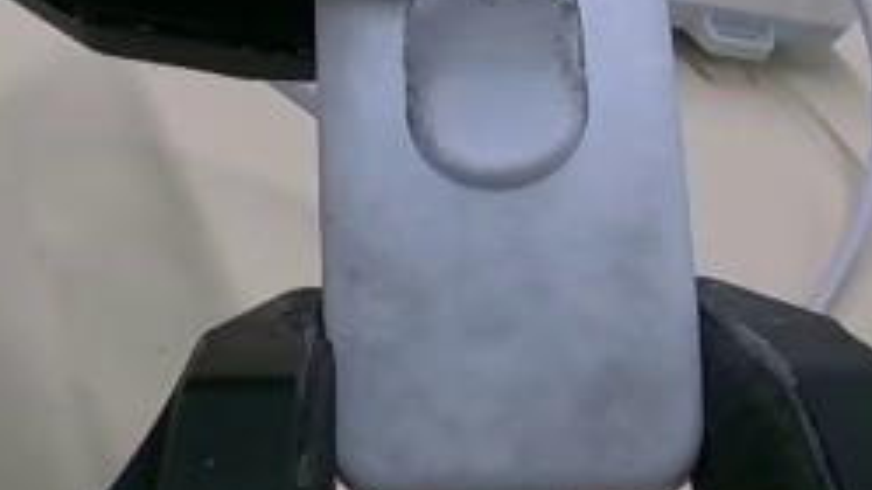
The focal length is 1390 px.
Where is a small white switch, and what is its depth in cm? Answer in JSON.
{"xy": [495, 29], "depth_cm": 9.3}
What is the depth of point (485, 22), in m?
0.093
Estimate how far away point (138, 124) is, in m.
0.276
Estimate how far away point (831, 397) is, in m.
0.076
